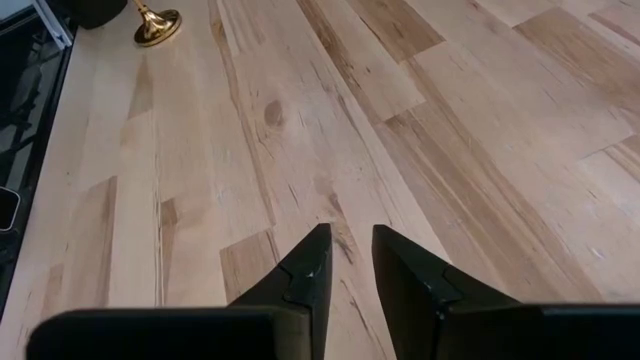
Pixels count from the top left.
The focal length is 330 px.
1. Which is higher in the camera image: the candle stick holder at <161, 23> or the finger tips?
the candle stick holder at <161, 23>
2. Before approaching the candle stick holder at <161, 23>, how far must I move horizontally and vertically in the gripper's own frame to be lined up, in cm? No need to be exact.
22 cm left and 10 cm up
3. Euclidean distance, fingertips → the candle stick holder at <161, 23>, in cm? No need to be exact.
approximately 44 cm
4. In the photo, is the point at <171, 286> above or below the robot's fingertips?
below
